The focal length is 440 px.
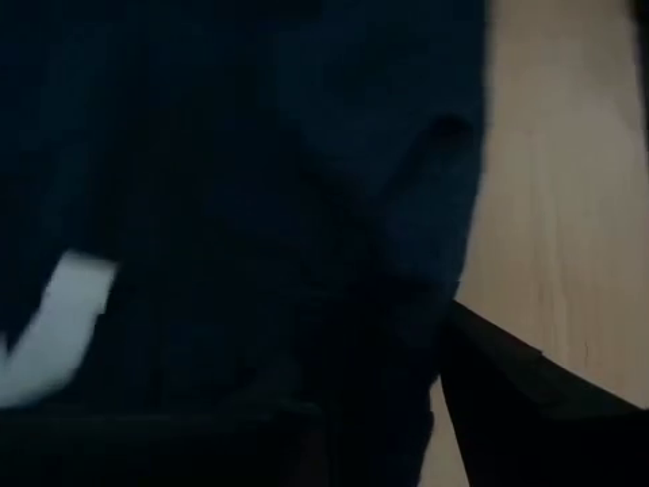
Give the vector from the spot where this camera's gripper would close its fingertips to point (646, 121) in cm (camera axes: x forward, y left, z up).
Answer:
(8.1, -12.9, 7.8)

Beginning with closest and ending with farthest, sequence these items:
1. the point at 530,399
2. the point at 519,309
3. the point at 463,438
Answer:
the point at 530,399 < the point at 463,438 < the point at 519,309

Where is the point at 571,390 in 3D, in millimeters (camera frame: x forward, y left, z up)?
(61, -36, -22)

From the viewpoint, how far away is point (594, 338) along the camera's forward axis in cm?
17.0

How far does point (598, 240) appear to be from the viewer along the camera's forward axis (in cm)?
17.5

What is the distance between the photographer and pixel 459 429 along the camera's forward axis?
89mm

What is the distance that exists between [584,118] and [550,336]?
0.095 meters

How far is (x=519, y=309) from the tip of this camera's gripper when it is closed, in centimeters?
7.5

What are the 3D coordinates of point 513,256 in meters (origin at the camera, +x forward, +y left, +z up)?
(0.161, -0.072, -0.005)

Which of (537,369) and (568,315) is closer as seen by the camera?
(537,369)

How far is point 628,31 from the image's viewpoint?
19.0 cm

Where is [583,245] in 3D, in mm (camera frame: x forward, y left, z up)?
(172, -108, -1)

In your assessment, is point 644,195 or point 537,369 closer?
point 537,369

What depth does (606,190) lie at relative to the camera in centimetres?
17.9

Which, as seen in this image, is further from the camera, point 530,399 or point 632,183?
point 632,183

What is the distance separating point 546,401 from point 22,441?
5.9 centimetres

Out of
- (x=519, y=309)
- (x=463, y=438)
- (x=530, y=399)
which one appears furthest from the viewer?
(x=519, y=309)

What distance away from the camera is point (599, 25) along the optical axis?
18.6cm

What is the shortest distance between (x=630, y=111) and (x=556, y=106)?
45 mm

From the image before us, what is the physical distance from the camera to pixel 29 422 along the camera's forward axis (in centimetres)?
3.7

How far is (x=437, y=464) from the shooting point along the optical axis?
0.471ft

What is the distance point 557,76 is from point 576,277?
8.5cm

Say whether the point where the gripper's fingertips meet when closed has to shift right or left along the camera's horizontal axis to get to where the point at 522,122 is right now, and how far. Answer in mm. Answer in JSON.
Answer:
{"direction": "right", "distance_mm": 58}

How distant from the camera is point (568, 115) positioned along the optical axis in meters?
0.176

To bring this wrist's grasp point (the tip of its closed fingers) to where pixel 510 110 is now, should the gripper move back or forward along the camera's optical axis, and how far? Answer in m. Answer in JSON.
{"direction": "forward", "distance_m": 0.059}

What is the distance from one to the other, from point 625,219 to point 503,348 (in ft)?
0.486

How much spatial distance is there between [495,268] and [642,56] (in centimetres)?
13.4
